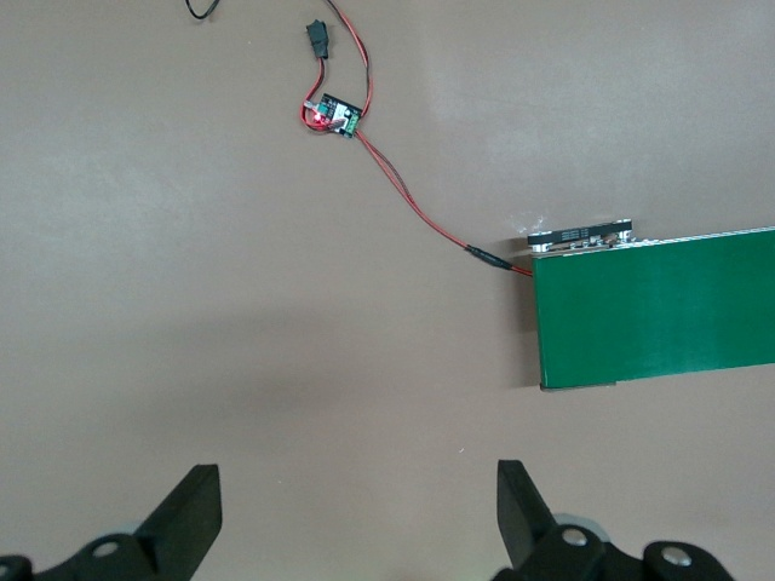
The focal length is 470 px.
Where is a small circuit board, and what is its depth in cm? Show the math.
Position in the image: (334, 111)
Edges: (316, 106), (356, 124)
Size in the image = sqrt((356 - 316)**2 + (124 - 106)**2) = 44 px
Physical size ~ 5.0 cm
Depth = focal length * physical size / size in the image = 470 * 5.0 / 44 = 53.4 cm
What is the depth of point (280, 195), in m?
0.570
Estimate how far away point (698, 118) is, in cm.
53.7
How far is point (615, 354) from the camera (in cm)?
51.6
